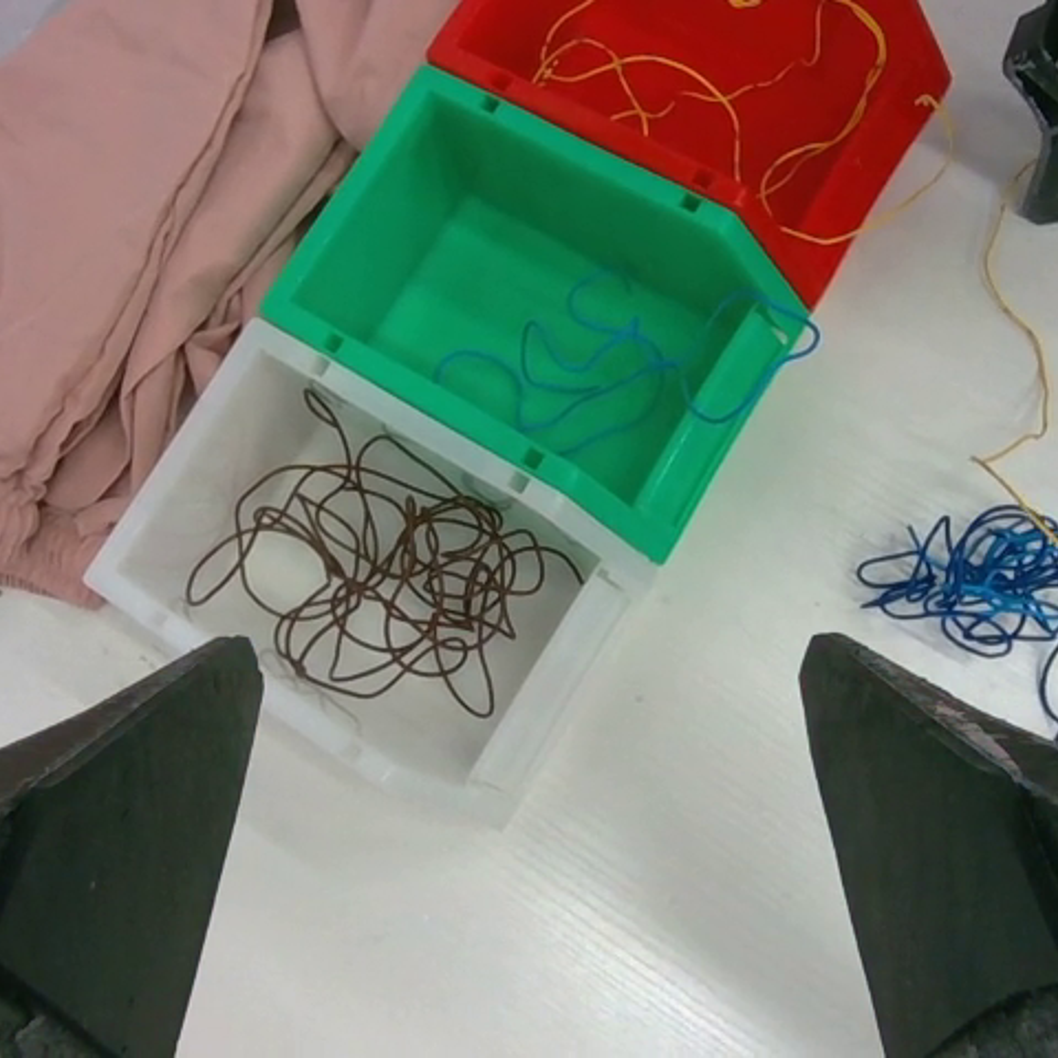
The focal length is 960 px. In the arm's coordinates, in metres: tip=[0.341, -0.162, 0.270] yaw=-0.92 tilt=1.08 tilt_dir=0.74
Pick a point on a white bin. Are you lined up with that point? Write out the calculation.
White bin: at (444, 737)
Where the gripper would land if lowered straight down: (634, 690)
Offset right in the image ≈ -0.080 m
Offset up in the image ≈ -0.019 m
Image right, in the arm's axes = (cos(yaw), sin(yaw)) = (cos(-0.92), sin(-0.92)) = (0.606, -0.796)
Image up, in the arm's axes = (-sin(yaw), cos(yaw)) = (0.796, 0.606)
Move = offset right * image right + offset up * image up = -0.080 * (0.606, -0.796) + (-0.019) * (0.796, 0.606) = (-0.064, 0.052) m
Target = tip + move = (0.341, -0.162) + (-0.064, 0.052) = (0.277, -0.110) m
Length of the move = sqrt((-0.064)^2 + 0.052^2) = 0.082 m
Lined up (within 0.02 m)? 0.082 >= 0.02, so no
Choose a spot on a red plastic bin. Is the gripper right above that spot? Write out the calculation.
Red plastic bin: at (735, 54)
Where the gripper would land if lowered straight down: (634, 690)
Offset right in the image ≈ 0.054 m
Offset up in the image ≈ 0.286 m
Image right, in the arm's axes = (cos(yaw), sin(yaw)) = (cos(-0.92), sin(-0.92)) = (0.606, -0.796)
Image up, in the arm's axes = (-sin(yaw), cos(yaw)) = (0.796, 0.606)
Move = offset right * image right + offset up * image up = 0.054 * (0.606, -0.796) + 0.286 * (0.796, 0.606) = (0.260, 0.130) m
Target = tip + move = (0.341, -0.162) + (0.260, 0.130) = (0.601, -0.032) m
Length of the move = sqrt(0.260^2 + 0.130^2) = 0.291 m
Lined up (within 0.02 m)? 0.291 >= 0.02, so no
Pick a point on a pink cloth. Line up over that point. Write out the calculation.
Pink cloth: at (7, 314)
Where the gripper would land if lowered straight down: (634, 690)
Offset right in the image ≈ -0.249 m
Offset up in the image ≈ 0.153 m
Image right, in the arm's axes = (cos(yaw), sin(yaw)) = (cos(-0.92), sin(-0.92)) = (0.606, -0.796)
Image up, in the arm's axes = (-sin(yaw), cos(yaw)) = (0.796, 0.606)
Move = offset right * image right + offset up * image up = -0.249 * (0.606, -0.796) + 0.153 * (0.796, 0.606) = (-0.029, 0.291) m
Target = tip + move = (0.341, -0.162) + (-0.029, 0.291) = (0.312, 0.129) m
Length of the move = sqrt((-0.029)^2 + 0.291^2) = 0.292 m
Lined up already (within 0.02 m)? 0.292 >= 0.02, so no
